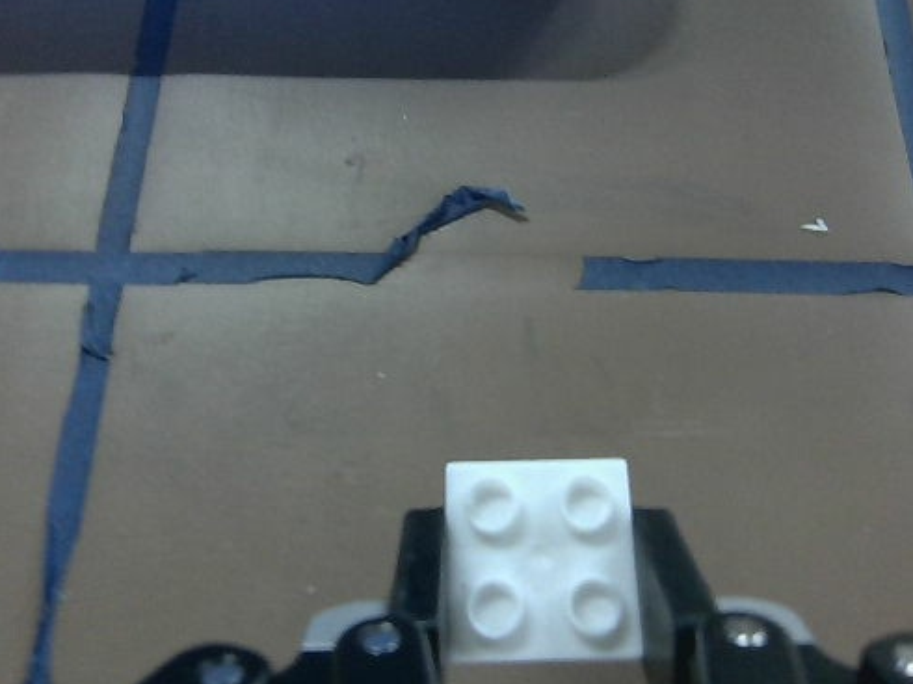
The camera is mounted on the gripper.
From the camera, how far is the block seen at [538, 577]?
14.2 centimetres
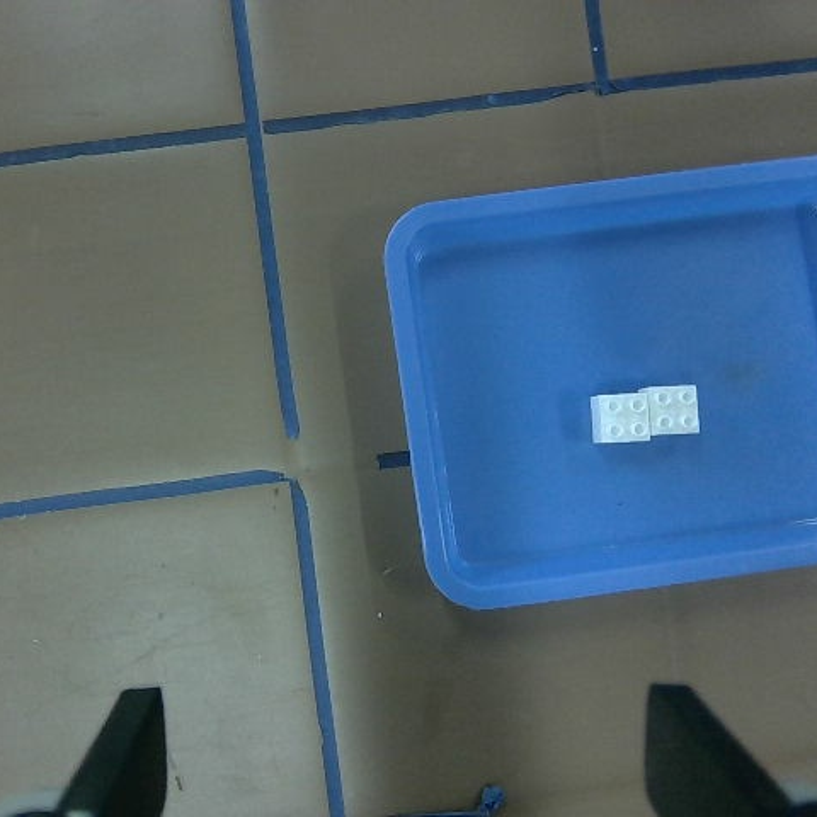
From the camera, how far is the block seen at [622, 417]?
51.8 centimetres
